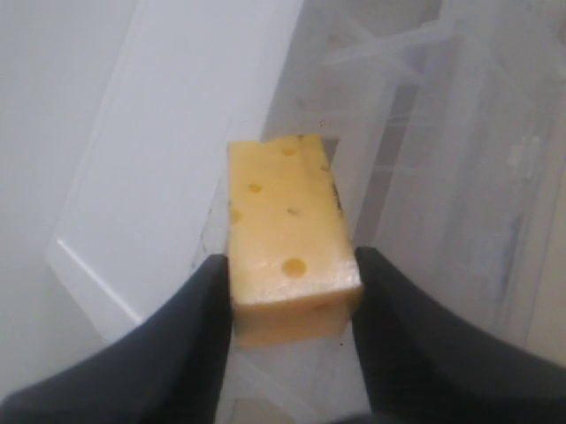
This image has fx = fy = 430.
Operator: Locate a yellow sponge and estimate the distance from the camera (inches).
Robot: [287, 238], 4.4 inches
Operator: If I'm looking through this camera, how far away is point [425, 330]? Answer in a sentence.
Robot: The depth of point [425, 330] is 3.0 inches.
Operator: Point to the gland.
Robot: This photo doesn't show any gland.
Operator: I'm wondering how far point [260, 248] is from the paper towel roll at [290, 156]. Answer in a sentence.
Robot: I can't tell, because I don't see any paper towel roll.
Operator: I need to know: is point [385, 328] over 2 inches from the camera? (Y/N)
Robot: Y
